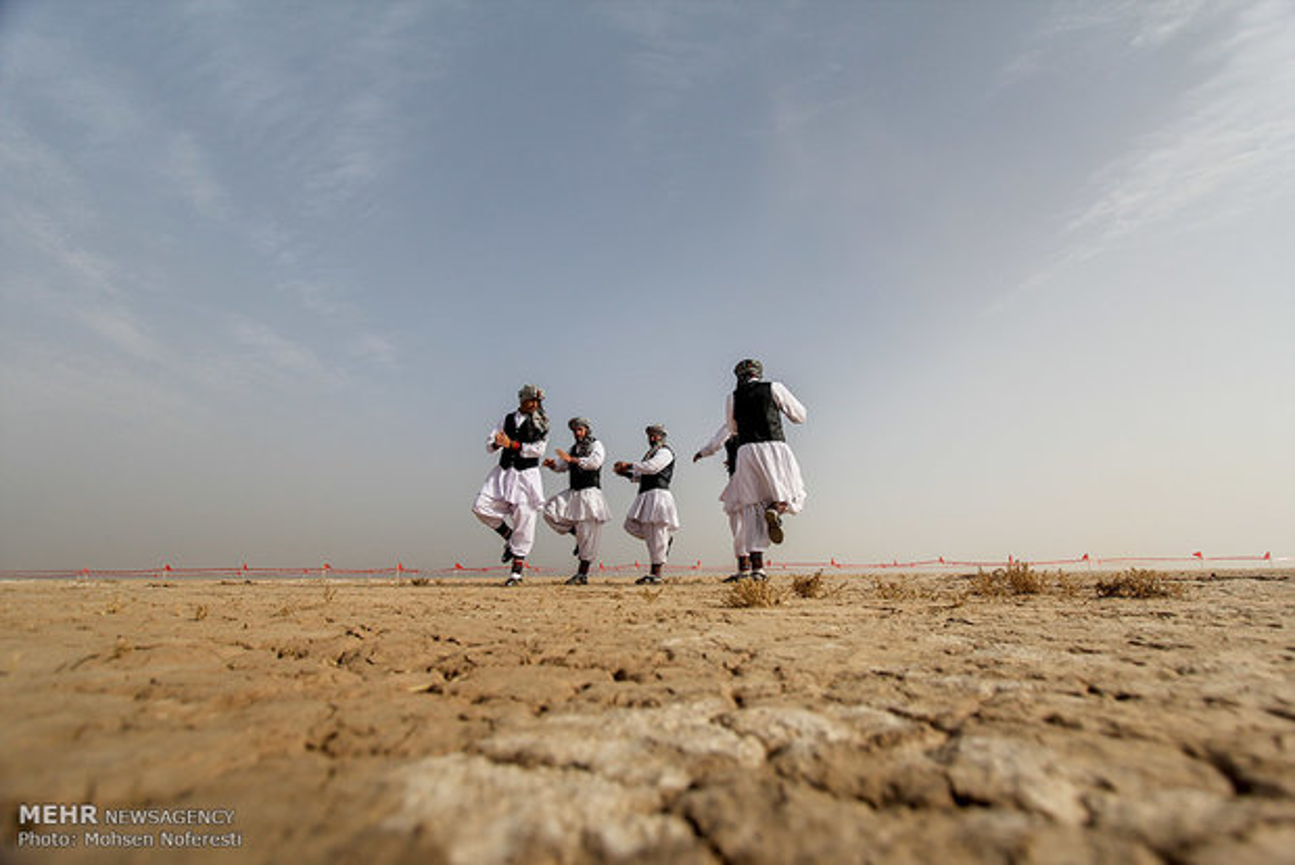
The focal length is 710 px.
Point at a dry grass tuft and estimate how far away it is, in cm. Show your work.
Position in the image: (1137, 586)
Edge pixels: (1097, 586), (1181, 588)
Size in pixels = √((1181 - 1097)² + (588 - 586)²) = 84 px
Physical size ≈ 45.8 cm
Depth = focal length × physical size / size in pixels = 710 × 45.8 / 84 = 387.1 cm
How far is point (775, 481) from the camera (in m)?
5.647
